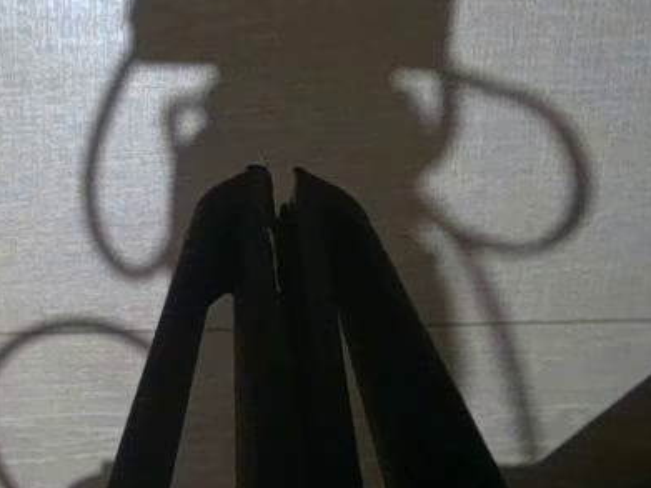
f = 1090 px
- the surface at (432, 89) depth from viewpoint: 46.1 centimeters
- sensor-to-surface at (402, 142) distance: 46.7 centimeters
- depth to the surface at (605, 260): 49.4 centimeters
